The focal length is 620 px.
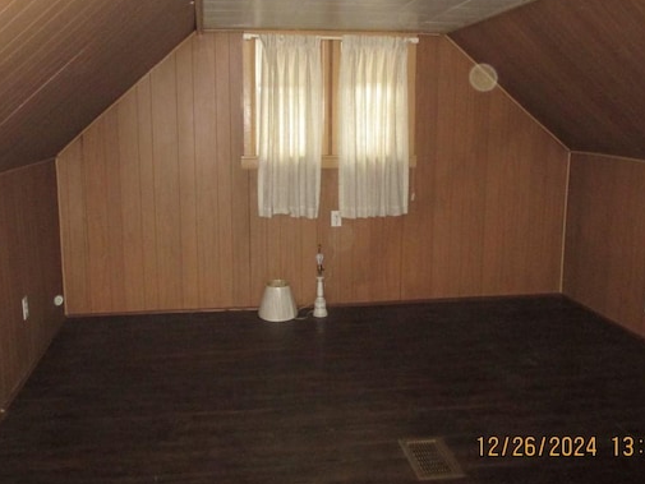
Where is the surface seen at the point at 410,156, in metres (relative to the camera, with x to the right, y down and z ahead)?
(0.70, -0.68, 4.95)

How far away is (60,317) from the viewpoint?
4.58m

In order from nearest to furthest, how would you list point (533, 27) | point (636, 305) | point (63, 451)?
point (63, 451)
point (533, 27)
point (636, 305)

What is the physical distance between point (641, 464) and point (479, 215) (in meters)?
2.67

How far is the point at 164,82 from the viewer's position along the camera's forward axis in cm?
457

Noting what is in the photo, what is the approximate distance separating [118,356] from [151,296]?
2.95 ft

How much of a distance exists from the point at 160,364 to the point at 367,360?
4.25 ft

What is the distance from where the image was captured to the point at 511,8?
3.68 metres

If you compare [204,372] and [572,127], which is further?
[572,127]

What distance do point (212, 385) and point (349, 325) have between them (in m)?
1.35

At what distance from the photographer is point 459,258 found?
5.21m

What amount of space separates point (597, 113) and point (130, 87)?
3.28m

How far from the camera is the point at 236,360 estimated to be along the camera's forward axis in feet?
13.0

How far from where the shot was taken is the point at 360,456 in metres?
2.85

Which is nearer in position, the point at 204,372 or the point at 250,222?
the point at 204,372

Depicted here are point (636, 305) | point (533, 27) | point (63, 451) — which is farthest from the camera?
point (636, 305)

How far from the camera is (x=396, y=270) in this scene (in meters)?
5.14

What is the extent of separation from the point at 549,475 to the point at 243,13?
10.2 feet

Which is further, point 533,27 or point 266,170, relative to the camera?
point 266,170

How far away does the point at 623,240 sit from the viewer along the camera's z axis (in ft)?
14.9

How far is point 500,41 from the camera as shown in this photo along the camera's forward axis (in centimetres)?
422

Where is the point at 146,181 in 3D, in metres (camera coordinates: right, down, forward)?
(-1.34, -0.46, 4.68)

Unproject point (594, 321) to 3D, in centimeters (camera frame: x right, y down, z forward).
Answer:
(205, 60, 472)
